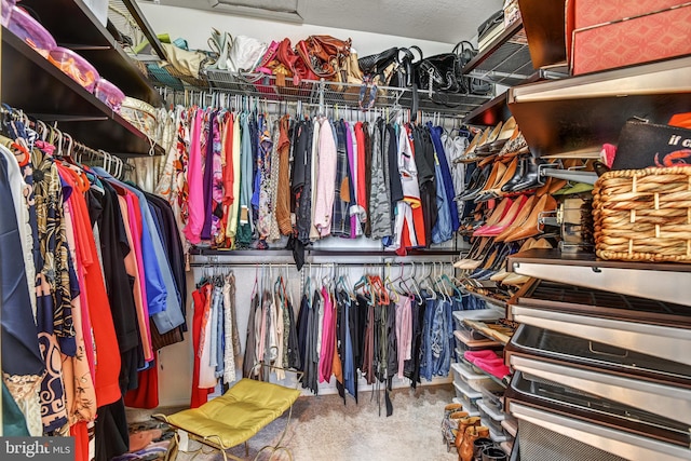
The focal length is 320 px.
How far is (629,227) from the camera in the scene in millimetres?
562

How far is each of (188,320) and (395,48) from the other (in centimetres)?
261

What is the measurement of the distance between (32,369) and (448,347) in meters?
2.28

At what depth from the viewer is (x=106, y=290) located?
3.86 feet

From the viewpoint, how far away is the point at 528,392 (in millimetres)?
740

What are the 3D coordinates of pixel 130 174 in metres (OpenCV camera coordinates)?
(-1.42, -0.37, 2.12)

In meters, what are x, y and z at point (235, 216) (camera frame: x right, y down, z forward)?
(-0.71, -0.09, 2.08)

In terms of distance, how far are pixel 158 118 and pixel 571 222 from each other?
7.71ft

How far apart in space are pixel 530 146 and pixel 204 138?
1910 millimetres

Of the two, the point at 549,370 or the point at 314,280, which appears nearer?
the point at 549,370

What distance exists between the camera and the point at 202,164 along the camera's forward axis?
2090 millimetres

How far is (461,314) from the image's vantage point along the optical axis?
6.69 ft

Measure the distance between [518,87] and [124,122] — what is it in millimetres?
1594

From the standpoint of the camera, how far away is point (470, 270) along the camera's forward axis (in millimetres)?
2031

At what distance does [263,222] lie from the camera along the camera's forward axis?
2145 millimetres

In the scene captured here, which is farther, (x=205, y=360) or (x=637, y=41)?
(x=205, y=360)

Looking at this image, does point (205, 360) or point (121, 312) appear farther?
point (205, 360)

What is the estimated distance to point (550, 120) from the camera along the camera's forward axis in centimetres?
81

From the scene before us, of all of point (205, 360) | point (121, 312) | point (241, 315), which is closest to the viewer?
point (121, 312)

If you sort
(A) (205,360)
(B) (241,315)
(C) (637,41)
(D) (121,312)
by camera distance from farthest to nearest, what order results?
(B) (241,315) > (A) (205,360) > (D) (121,312) > (C) (637,41)

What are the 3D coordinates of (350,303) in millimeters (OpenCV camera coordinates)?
(35, 531, 2314)

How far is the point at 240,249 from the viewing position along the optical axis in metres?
2.28

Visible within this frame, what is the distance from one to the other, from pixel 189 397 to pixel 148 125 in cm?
198
